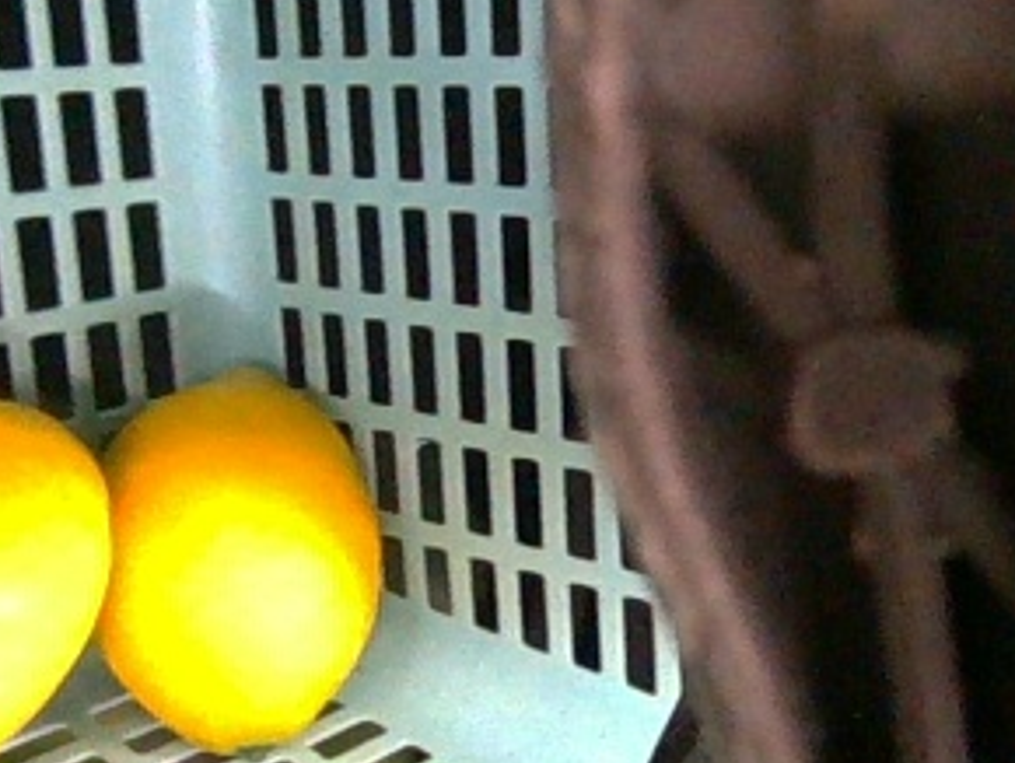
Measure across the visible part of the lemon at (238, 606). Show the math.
Real size ≈ 8.3 cm
Edges: (233, 747), (249, 370)
Size in the image = √((249 - 233)² + (747 - 370)²) = 377 px
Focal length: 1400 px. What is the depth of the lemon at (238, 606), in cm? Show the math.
Distance = focal length × real size / size in the image = 1400 × 8.3 / 377 = 30.8 cm
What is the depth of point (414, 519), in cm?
32.1
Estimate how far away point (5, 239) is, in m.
0.295
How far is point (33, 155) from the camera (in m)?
0.298
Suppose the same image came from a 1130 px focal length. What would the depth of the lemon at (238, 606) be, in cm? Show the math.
Distance = focal length × real size / size in the image = 1130 × 8.3 / 377 = 24.9 cm
